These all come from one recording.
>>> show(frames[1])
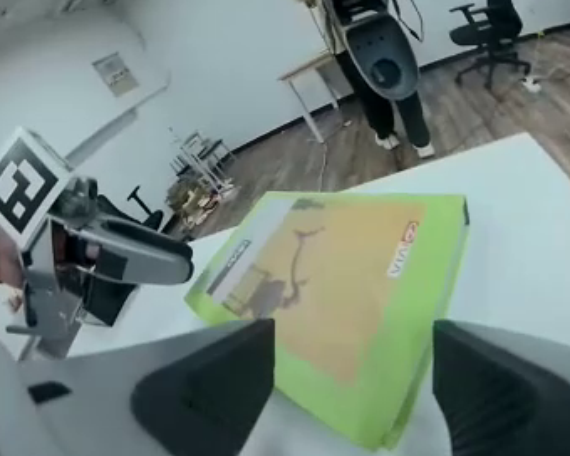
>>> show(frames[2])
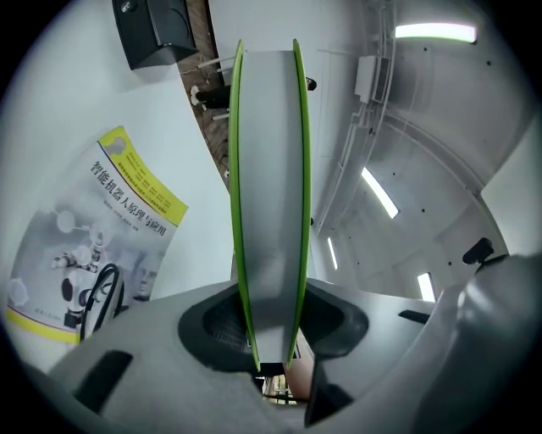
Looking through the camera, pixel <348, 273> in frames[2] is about 173.0 inches away.
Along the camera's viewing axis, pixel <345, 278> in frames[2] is 178.6 inches out.
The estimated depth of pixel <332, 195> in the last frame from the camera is 147.2 inches.
